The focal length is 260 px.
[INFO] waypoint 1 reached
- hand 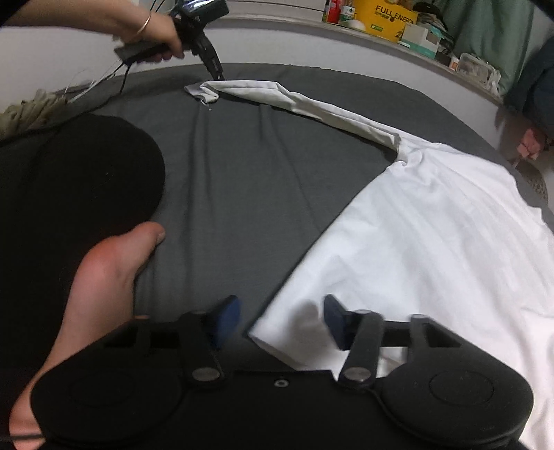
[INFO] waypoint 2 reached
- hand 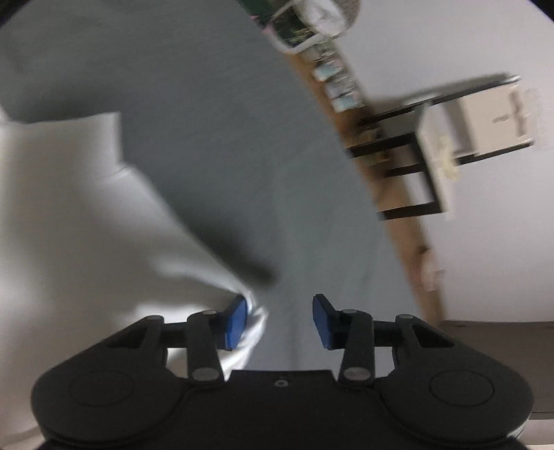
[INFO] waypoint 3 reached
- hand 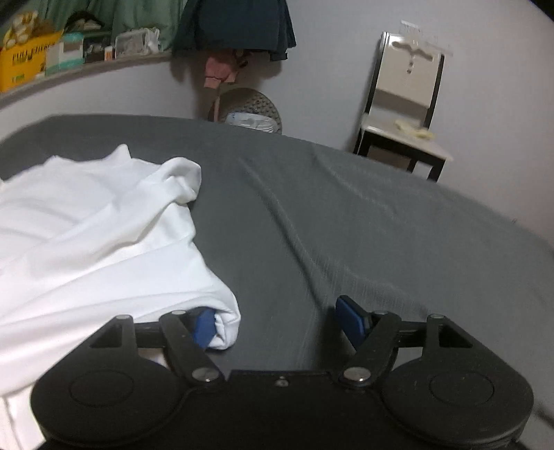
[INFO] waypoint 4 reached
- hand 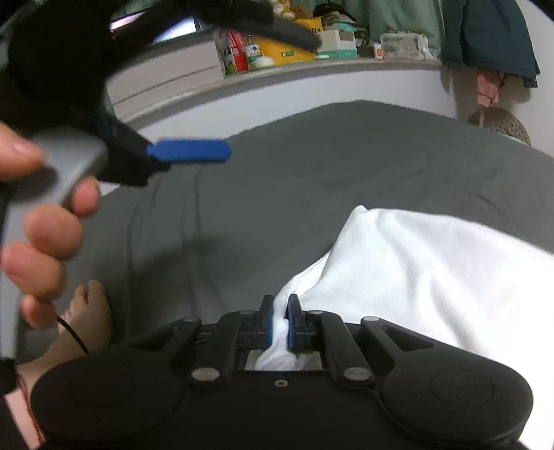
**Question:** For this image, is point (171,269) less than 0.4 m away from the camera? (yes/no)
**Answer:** yes

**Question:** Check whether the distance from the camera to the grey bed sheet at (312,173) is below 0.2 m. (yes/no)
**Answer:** no

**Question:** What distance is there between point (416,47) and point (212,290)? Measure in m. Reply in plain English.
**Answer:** In the real scene, point (416,47) and point (212,290) are separated by 1.400 m, point to point.

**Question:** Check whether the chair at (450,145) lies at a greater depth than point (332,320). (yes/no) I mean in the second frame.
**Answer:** yes

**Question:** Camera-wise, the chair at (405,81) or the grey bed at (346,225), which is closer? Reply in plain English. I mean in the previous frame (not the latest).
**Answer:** In the depth comparison of the chair at (405,81) and the grey bed at (346,225), the closer one is the grey bed.

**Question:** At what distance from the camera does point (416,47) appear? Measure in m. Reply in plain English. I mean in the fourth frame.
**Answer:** The camera is separated from point (416,47) by 0.878 m.

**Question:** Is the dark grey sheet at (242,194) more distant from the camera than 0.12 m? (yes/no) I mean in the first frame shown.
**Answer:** yes

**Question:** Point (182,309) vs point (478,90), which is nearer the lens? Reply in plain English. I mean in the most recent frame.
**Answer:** Comparing point (182,309) and point (478,90), the smaller distance from the camera belongs to point (182,309).

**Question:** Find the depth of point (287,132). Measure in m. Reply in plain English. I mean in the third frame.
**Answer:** The camera sees point (287,132) at a depth of 1.501 m.

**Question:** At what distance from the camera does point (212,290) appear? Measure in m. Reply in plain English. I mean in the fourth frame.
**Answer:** The camera sees point (212,290) at a depth of 0.222 m.

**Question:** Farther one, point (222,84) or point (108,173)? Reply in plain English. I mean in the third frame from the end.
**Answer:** Comparing point (108,173) and point (222,84), the more distant object is point (222,84).

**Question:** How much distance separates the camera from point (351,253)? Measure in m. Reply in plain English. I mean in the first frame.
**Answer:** Looking through the camera, point (351,253) is about 0.202 m away.

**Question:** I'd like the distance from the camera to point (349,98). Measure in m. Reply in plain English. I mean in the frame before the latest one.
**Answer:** Looking through the camera, point (349,98) is about 1.283 m away.

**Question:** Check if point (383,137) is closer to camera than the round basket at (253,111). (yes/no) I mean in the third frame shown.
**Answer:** yes

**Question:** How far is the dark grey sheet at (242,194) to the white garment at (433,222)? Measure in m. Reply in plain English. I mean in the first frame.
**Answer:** The segment joining the dark grey sheet at (242,194) and the white garment at (433,222) has a length of 0.200 m.

